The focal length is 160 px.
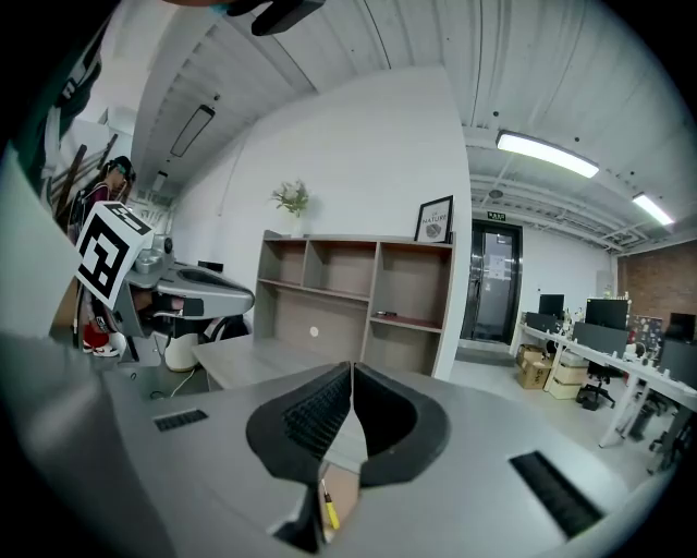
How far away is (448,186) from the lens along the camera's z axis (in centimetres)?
63.5

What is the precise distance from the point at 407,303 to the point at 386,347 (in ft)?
0.700

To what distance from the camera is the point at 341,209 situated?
823 millimetres

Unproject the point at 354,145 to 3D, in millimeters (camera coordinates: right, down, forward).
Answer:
(18, -807, 830)

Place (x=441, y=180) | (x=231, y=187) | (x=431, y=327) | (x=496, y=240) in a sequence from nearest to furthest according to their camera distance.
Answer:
(x=431, y=327)
(x=441, y=180)
(x=231, y=187)
(x=496, y=240)

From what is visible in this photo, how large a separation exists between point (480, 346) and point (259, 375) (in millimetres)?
4196

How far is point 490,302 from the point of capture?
3.001 metres

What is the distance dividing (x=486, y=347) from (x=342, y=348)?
390.2 cm

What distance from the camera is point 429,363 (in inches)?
22.31

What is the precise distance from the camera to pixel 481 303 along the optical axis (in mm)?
3082

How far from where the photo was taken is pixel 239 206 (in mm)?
1209

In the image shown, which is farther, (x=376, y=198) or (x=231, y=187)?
(x=231, y=187)

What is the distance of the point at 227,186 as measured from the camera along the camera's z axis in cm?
137.0

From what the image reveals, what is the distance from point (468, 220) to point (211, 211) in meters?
2.292

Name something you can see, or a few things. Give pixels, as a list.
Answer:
- screwdriver (330, 510)

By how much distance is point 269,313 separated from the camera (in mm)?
903

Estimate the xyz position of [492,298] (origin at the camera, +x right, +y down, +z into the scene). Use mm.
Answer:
(3124, 400, 2985)

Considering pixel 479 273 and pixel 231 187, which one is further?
pixel 479 273
